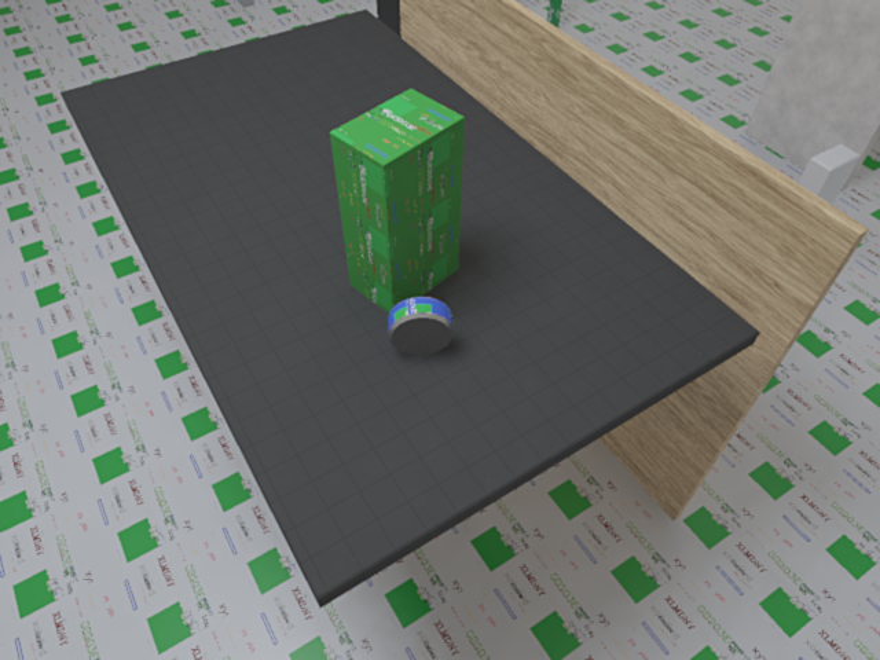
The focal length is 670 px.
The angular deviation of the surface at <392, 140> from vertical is 90°.
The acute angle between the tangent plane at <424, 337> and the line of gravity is 0°.
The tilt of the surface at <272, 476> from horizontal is 0°.
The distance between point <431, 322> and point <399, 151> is 21.3 centimetres.
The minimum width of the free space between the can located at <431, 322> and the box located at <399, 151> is 3.7 centimetres.
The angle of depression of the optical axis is 50°.
